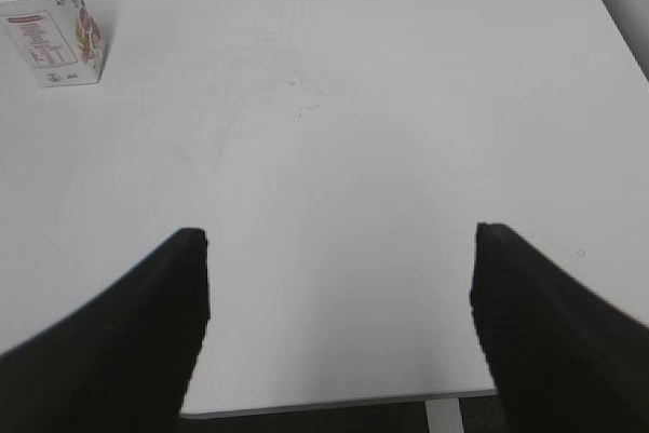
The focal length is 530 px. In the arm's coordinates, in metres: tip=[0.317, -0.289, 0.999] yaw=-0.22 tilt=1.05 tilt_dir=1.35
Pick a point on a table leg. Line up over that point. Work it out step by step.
Table leg: pixel (443, 416)
Spot straight below the gripper: (338, 432)
Offset right in the picture ≈ 0.064 m
Offset up in the picture ≈ 0.010 m
Picture right, in the arm's axes = (cos(yaw), sin(yaw)) = (cos(-0.22), sin(-0.22)) = (0.976, -0.218)
Picture up, in the arm's axes = (-sin(yaw), cos(yaw)) = (0.218, 0.976)
Move = offset right × picture right + offset up × picture up = 0.064 × (0.976, -0.218) + 0.010 × (0.218, 0.976) = (0.065, -0.004) m
New position = tip + move = (0.317, -0.289) + (0.065, -0.004) = (0.382, -0.293) m
Distance to move = √(0.065² + (-0.004)²) = 0.065 m
Lined up already (within 0.02 m)? 0.065 ≥ 0.02, so no
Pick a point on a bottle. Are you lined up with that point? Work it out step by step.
Bottle: pixel (52, 27)
Spot straight below the gripper: (338, 432)
Offset right in the picture ≈ -0.218 m
Offset up in the picture ≈ 0.276 m
Picture right, in the arm's axes = (cos(yaw), sin(yaw)) = (cos(-0.22), sin(-0.22)) = (0.976, -0.218)
Picture up, in the arm's axes = (-sin(yaw), cos(yaw)) = (0.218, 0.976)
Move = offset right × picture right + offset up × picture up = -0.218 × (0.976, -0.218) + 0.276 × (0.218, 0.976) = (-0.153, 0.317) m
New position = tip + move = (0.317, -0.289) + (-0.153, 0.317) = (0.164, 0.028) m
Distance to move = √((-0.153)² + 0.317²) = 0.352 m
Lined up (within 0.02 m)? 0.352 ≥ 0.02, so no
